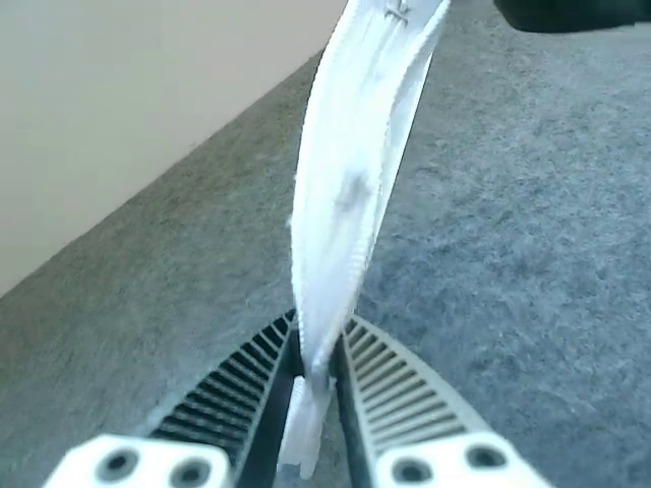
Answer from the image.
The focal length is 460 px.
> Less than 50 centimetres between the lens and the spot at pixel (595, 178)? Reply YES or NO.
YES
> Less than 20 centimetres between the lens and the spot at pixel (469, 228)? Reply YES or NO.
NO
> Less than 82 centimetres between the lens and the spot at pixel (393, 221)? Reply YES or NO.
YES
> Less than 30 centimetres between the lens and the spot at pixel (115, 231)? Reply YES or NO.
NO
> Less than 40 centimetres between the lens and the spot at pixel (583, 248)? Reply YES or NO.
YES
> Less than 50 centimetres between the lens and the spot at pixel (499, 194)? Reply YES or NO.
YES
